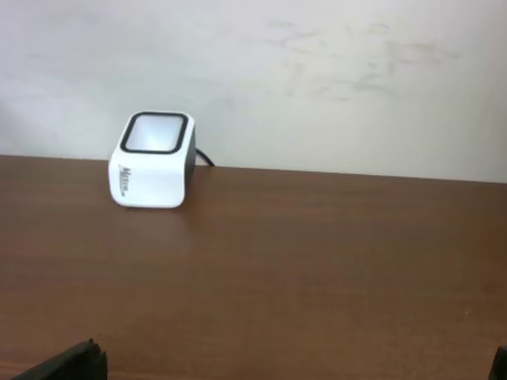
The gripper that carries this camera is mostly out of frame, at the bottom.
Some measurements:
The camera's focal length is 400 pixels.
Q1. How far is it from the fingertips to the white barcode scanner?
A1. 431 mm

